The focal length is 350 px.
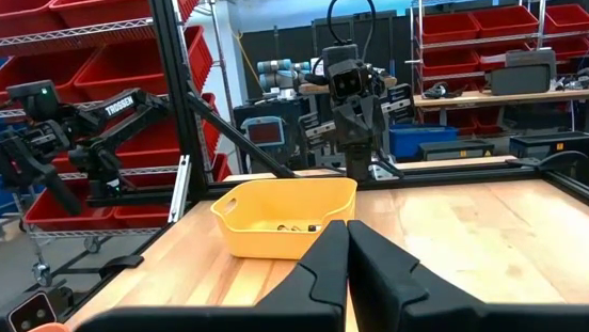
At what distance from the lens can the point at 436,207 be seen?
59.2 centimetres

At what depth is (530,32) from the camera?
10.138ft

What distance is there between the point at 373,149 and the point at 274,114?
210.5cm

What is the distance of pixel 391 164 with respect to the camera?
2.461 ft

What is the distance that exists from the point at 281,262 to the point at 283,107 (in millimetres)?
2324

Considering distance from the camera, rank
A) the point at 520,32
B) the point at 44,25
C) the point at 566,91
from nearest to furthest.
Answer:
1. the point at 44,25
2. the point at 566,91
3. the point at 520,32

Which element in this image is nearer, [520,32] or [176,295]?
[176,295]

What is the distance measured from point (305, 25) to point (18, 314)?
4.044 meters

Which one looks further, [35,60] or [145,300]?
[35,60]

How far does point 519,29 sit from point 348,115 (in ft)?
11.434

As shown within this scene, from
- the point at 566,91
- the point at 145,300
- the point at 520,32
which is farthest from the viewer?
the point at 520,32

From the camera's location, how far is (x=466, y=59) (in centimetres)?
326.2

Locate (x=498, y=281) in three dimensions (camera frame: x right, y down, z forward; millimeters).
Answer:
(235, 132, 379)

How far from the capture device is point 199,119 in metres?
0.757

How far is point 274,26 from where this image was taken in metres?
3.997

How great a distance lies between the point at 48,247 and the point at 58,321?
8.488 feet

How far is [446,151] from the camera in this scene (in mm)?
2237

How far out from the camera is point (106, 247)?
94.93 inches

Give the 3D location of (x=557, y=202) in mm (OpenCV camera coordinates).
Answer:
(441, 61, 549)

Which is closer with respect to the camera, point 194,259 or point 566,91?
point 194,259

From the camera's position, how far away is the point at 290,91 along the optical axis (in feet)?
9.145

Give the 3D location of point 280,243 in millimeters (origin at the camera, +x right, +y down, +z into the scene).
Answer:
(-18, 102, 452)

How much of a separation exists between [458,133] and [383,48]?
1.193 meters
